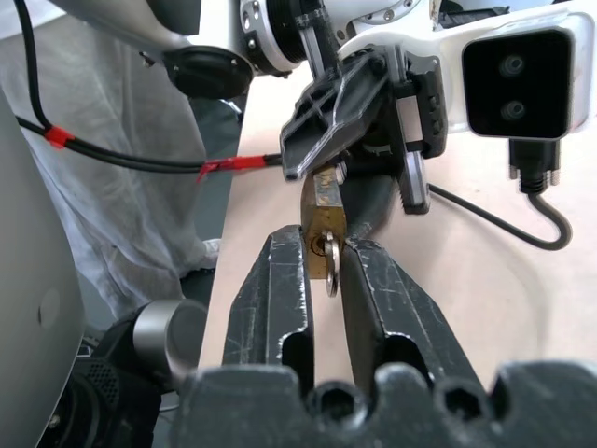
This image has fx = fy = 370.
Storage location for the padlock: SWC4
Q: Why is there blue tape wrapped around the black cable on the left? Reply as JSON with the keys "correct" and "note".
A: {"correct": false, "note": "The tape on the black cable is red, not blue; the photo doesn't show why it is there."}
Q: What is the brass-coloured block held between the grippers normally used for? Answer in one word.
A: Locking
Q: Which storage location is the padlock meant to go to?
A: The padlock should go to storage location SWC4.
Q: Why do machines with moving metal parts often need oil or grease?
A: Lubricant reduces friction and wear between the moving parts.
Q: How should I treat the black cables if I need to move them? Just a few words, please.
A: Gently, without pulling or kinking
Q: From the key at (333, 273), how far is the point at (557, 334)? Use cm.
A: 20.7 cm
